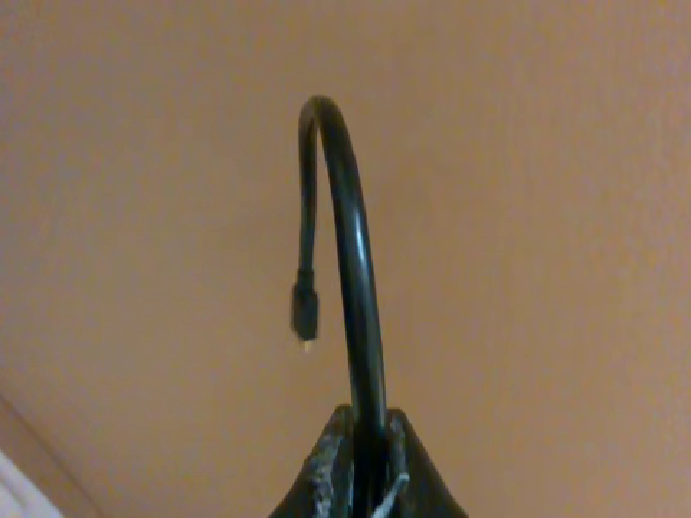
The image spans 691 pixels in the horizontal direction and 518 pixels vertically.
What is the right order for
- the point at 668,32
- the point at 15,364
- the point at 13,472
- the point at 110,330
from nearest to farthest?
1. the point at 668,32
2. the point at 110,330
3. the point at 15,364
4. the point at 13,472

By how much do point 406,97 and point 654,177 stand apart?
0.435 feet

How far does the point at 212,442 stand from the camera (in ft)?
1.41

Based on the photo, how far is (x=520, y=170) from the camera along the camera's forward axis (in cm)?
24.3

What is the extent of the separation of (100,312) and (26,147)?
0.14 meters

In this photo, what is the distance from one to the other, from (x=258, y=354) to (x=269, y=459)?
4.68 inches

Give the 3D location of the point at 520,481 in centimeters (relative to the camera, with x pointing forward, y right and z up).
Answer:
(33.6, 12.9, -16.4)

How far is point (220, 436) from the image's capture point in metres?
0.42

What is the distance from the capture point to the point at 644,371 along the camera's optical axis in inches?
10.72

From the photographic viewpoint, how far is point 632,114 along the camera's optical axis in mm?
217

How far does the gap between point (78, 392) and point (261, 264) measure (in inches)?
11.12

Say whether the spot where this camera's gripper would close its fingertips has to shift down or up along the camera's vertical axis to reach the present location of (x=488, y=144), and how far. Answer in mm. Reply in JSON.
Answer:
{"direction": "up", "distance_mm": 95}

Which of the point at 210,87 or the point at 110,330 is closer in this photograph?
the point at 210,87

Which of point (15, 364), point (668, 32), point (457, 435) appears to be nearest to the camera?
point (668, 32)

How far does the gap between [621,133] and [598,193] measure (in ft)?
0.10

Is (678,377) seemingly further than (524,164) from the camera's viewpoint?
Yes

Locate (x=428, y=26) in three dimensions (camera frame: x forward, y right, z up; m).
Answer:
(0.227, 0.041, 0.114)

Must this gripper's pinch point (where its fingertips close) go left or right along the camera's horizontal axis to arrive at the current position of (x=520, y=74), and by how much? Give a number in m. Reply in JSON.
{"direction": "right", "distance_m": 0.081}

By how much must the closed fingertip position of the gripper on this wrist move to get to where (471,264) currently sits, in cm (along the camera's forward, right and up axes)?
(18.0, 7.0, 3.2)

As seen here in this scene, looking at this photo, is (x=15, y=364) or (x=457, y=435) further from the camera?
(x=15, y=364)

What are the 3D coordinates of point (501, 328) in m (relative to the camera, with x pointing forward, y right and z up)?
(0.288, 0.098, -0.044)

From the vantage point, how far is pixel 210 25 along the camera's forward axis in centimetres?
25.8

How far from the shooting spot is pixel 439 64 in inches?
9.15

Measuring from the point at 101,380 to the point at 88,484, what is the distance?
0.699ft

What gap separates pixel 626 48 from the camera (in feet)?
0.68

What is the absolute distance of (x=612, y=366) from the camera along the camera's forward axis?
0.908 feet

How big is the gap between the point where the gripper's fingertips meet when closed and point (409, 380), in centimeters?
24.1
